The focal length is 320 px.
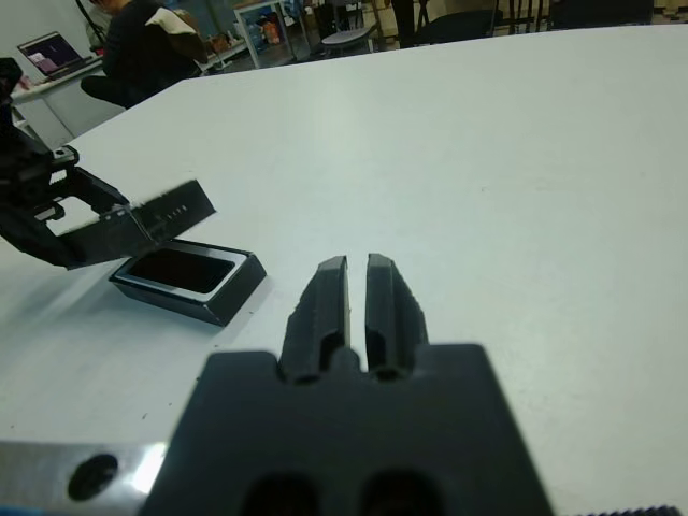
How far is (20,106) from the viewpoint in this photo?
7.038ft

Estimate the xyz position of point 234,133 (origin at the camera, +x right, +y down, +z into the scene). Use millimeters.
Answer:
(-172, -204, 456)

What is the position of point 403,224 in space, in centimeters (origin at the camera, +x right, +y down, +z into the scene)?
(3.6, -3.9, 23.7)

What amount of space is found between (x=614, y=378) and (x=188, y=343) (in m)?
0.23

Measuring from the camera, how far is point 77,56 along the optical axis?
239.3 centimetres

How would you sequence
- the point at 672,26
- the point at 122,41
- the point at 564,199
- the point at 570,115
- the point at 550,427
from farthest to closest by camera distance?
1. the point at 122,41
2. the point at 672,26
3. the point at 570,115
4. the point at 564,199
5. the point at 550,427

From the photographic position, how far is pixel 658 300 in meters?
0.15

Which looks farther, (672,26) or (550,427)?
(672,26)

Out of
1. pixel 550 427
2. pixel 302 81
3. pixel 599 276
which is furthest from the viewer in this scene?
pixel 302 81

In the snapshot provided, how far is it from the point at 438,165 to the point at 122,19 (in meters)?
2.39

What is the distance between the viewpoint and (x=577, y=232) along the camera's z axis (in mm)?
196

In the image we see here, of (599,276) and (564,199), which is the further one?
(564,199)

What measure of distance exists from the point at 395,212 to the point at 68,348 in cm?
25.8

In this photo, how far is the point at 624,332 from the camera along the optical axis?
0.488 feet

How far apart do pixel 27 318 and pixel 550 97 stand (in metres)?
0.52

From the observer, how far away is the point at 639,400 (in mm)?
129

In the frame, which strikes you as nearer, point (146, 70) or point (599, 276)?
point (599, 276)

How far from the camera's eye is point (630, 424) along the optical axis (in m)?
0.12

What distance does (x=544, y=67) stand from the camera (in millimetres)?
374

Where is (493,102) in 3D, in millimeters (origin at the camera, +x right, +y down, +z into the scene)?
(149, -186, 341)

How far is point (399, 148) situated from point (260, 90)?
0.40 metres

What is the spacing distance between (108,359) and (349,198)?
0.21m

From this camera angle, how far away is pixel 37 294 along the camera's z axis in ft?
0.93
